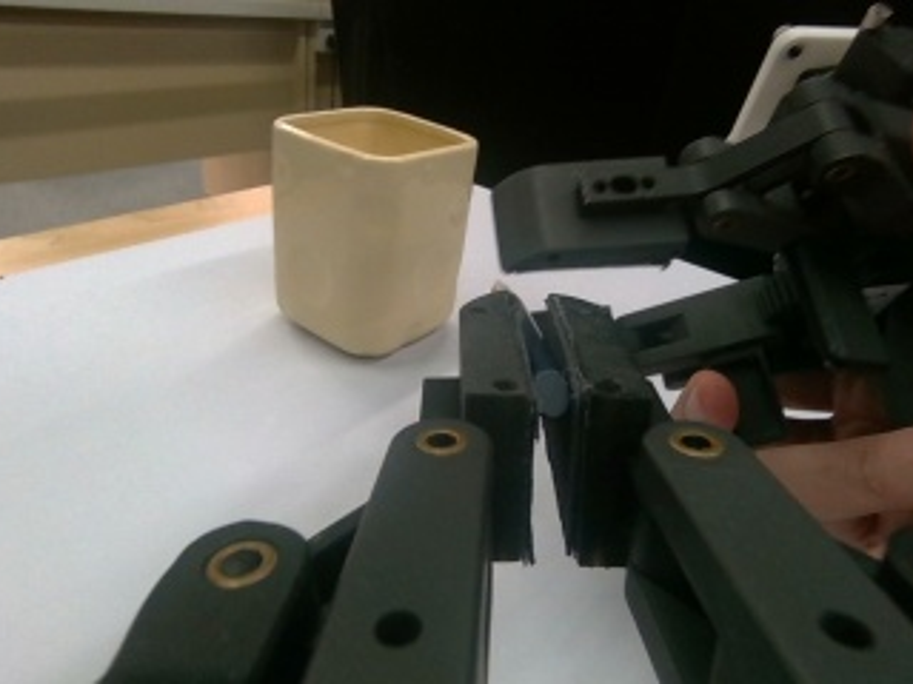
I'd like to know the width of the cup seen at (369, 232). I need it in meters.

0.097 m

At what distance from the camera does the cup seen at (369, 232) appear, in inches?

11.4 in

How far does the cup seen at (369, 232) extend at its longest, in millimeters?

141 mm

